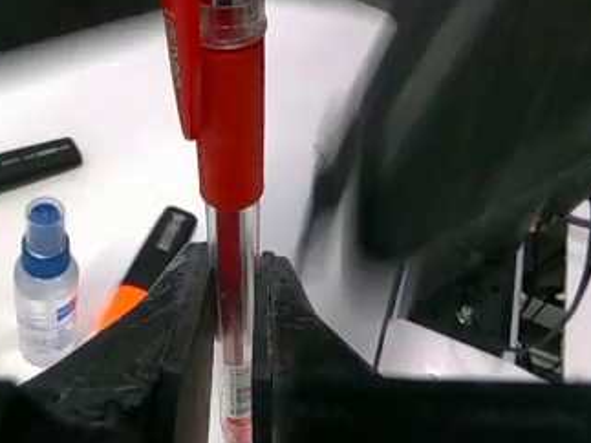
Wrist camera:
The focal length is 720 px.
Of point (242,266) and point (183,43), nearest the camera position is point (183,43).
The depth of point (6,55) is 10 centimeters.
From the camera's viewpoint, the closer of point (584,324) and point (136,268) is point (136,268).
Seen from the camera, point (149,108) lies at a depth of 55 centimeters.
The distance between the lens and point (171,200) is 50 centimeters.
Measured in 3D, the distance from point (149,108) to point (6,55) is 46 centimeters.
